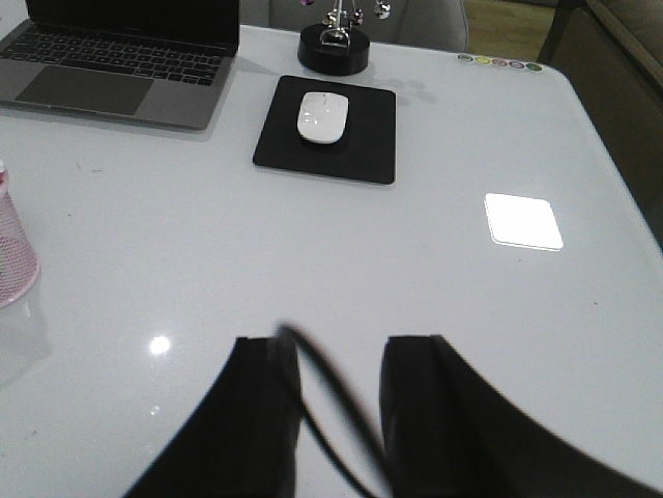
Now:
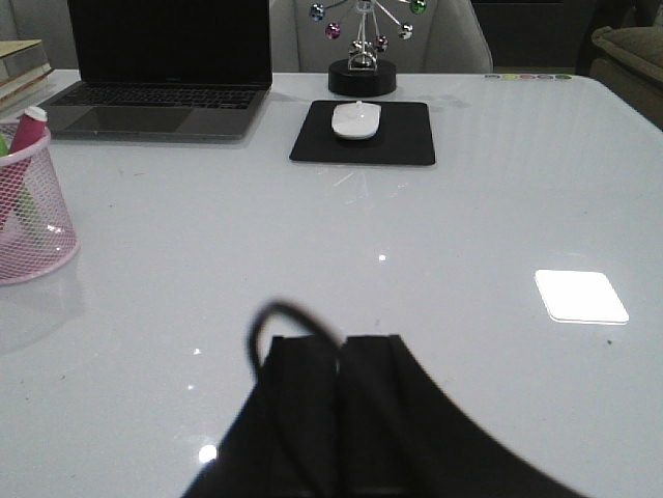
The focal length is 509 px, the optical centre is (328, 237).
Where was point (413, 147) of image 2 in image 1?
[375, 159]
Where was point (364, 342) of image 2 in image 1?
on the gripper
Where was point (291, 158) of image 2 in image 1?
[255, 161]
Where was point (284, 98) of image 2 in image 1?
[251, 66]
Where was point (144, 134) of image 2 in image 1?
[102, 113]
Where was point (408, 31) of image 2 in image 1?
[386, 11]
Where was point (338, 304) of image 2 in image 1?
hidden
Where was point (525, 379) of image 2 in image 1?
hidden
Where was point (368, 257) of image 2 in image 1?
[320, 301]
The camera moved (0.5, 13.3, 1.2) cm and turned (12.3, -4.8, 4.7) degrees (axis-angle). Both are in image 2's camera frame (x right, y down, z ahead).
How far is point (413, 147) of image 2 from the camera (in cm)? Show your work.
Match in image 1: (375, 159)
Lens distortion: small
Corrected for the turn = (375, 159) rotated by (-12.3, 4.8, -4.7) degrees = (416, 263)
Parallax in y = 263 − 147 = 116 px
Pixels from centre = 263 − 237 = 26 px
Depth = (focal length × move down − pixels from centre × move ahead) / parallax = (509 × 13.3 − 26 × 1.2) / 116 = (6769.7 − 31.2) / 116 = 6738.5 / 116 = 58.1 cm
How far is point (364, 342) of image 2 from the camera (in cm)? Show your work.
Match in image 1: it moves with the camera, so can't triangulate
Depth ≈ 11.1 cm
